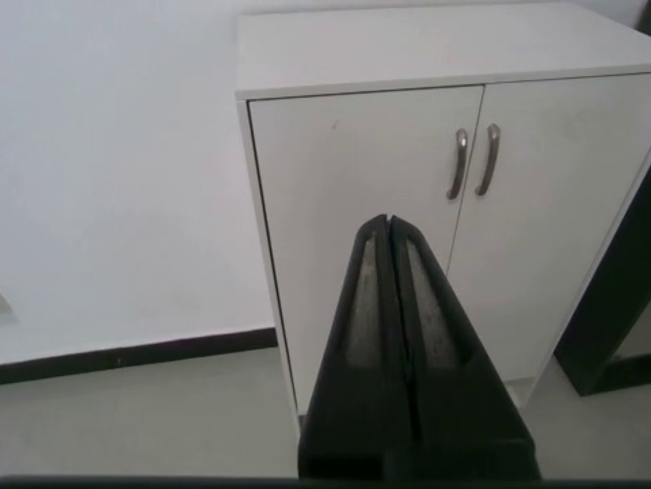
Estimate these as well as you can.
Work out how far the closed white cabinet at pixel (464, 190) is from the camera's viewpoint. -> Roughly 54.8 cm from the viewpoint.
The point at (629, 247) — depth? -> Estimated at 82.7 cm.
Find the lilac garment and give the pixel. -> This image doesn't seem to have a lilac garment in it.
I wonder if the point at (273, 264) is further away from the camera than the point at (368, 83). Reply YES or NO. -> YES
